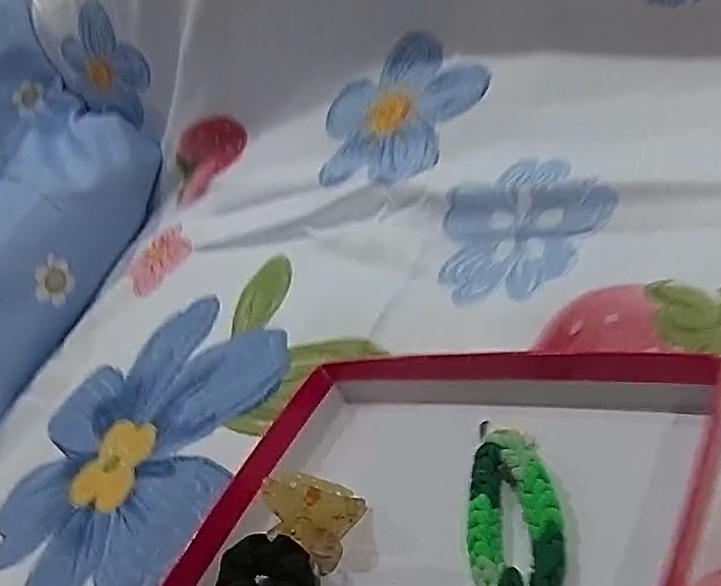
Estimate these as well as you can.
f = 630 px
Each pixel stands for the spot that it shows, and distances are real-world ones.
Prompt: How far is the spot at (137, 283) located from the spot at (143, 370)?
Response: Approximately 0.14 m.

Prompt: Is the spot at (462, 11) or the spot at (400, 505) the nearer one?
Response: The spot at (400, 505).

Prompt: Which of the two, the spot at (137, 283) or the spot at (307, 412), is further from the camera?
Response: The spot at (137, 283).

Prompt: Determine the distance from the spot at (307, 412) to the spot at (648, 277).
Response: Approximately 0.19 m.

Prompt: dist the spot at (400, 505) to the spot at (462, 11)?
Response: Approximately 0.34 m.

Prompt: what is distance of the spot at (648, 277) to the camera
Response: Approximately 0.27 m.

